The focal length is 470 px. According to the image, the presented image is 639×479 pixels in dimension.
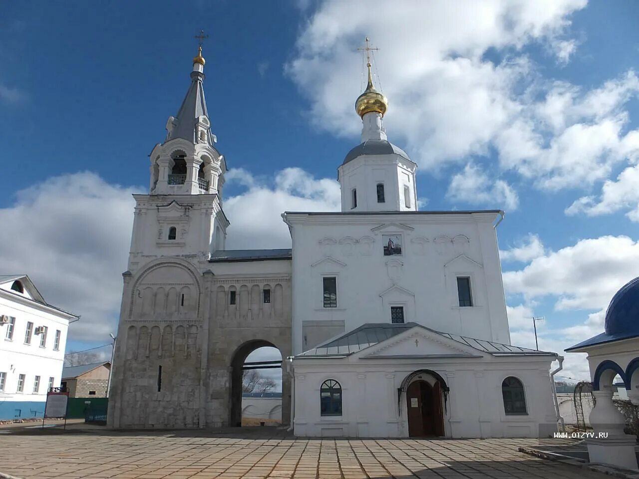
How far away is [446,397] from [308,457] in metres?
7.78

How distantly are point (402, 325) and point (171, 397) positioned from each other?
11693 mm

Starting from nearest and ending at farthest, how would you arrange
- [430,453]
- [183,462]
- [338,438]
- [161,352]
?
[183,462] → [430,453] → [338,438] → [161,352]

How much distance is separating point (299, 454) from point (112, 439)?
25.2ft

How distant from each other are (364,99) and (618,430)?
2316 cm

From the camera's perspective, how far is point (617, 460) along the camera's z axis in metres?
9.32

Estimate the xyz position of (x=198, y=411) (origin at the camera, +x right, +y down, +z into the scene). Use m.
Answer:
(-5.75, 8.23, 22.22)

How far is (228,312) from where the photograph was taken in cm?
2397

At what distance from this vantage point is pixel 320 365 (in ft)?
56.2

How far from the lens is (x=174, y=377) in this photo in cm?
2302

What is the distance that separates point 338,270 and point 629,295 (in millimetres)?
13297

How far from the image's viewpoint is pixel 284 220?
23.6 metres

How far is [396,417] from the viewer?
16.7 meters

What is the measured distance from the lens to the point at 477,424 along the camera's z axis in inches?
653

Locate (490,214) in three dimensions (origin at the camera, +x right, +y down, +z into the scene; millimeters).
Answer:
(8572, -1260, 23281)

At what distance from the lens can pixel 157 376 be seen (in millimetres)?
23094

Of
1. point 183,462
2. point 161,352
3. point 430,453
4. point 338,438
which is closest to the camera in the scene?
point 183,462

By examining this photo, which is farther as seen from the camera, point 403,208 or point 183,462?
point 403,208

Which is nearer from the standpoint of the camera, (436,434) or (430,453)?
(430,453)

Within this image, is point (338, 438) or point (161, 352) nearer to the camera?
point (338, 438)

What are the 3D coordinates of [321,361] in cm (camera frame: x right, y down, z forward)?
(6, 448, 1711)

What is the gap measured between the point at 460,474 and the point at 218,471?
14.5 ft

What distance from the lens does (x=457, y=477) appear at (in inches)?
324
